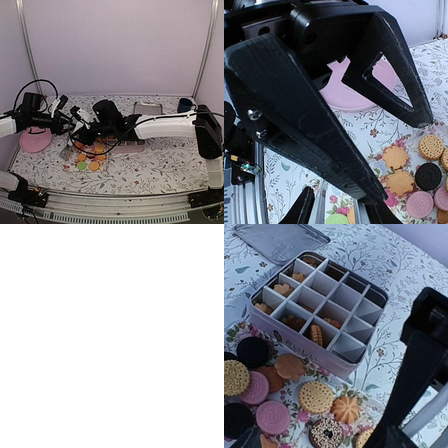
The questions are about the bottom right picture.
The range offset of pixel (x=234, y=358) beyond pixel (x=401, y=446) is 197 mm.
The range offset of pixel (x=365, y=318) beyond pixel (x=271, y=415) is 110 mm.
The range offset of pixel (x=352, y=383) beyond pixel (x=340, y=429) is 66 mm.
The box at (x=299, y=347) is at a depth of 301 mm.
